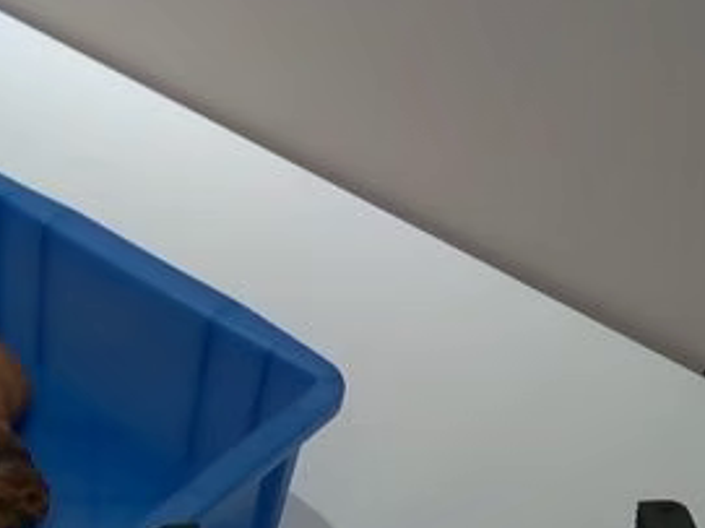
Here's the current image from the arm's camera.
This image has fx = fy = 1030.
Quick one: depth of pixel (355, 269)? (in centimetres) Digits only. 51.7
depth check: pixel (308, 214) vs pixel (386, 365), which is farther pixel (308, 214)
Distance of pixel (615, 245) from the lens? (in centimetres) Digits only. 51.2
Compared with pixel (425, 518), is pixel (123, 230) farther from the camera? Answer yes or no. yes
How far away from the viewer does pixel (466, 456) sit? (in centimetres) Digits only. 41.5
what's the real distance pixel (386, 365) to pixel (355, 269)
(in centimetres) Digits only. 7.6
